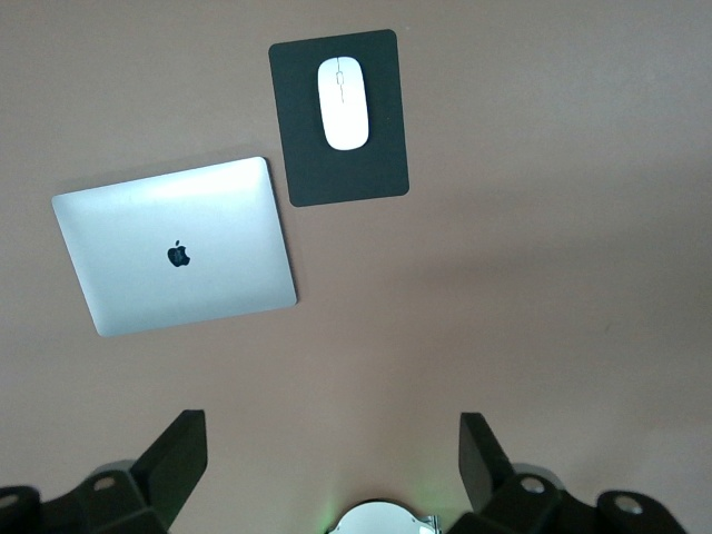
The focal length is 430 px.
**Would the silver laptop mostly fit inside a crop of the image's left half?
A. no
B. yes**
B. yes

**If each were laid down on its own shelf, which would need the longer shelf, the white mouse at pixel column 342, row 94 or the silver laptop?
A. the silver laptop
B. the white mouse**
A. the silver laptop

**Is the white mouse less likely than the silver laptop to fit entirely within the robot hand?
A. yes
B. no**
B. no

**Suppose the silver laptop and the white mouse swapped spots. In the image, which side of the silver laptop would the white mouse then be on: right or left?
A. left
B. right**
A. left

